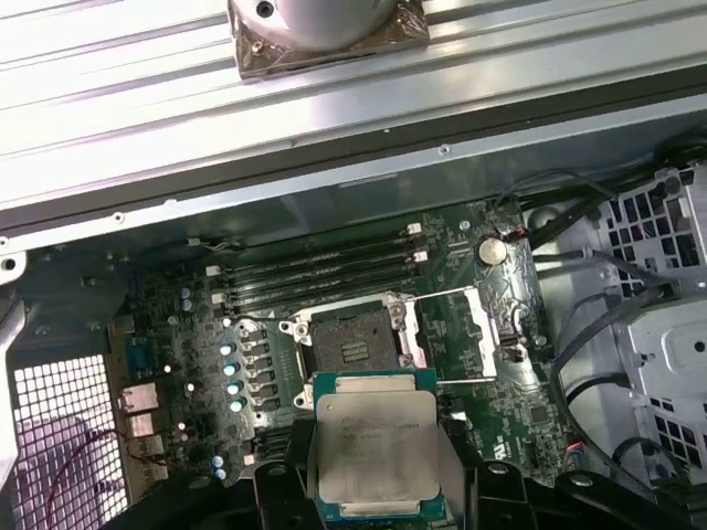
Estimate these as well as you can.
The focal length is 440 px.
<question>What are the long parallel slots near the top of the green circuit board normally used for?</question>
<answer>They are normally used to hold memory modules.</answer>
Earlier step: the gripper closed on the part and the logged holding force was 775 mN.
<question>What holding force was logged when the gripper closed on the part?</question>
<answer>775 mN</answer>
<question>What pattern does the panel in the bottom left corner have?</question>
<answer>It has a grid of small openings separated by thin dark lines.</answer>
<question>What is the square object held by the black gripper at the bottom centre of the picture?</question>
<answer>A CPU</answer>
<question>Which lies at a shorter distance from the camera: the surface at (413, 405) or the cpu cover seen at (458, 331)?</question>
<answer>the surface at (413, 405)</answer>
